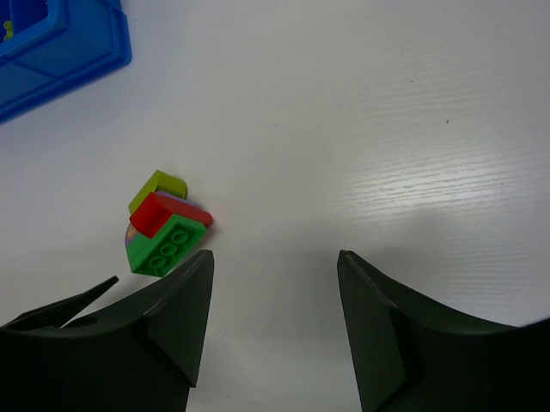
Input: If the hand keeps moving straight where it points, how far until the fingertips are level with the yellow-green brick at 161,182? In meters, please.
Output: The yellow-green brick at 161,182 is 0.132m ahead.
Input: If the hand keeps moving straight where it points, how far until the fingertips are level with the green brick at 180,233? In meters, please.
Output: The green brick at 180,233 is 0.086m ahead.
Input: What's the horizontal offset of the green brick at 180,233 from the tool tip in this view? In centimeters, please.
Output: Around 7.8cm left.
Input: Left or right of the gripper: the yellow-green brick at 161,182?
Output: It's left for the yellow-green brick at 161,182.
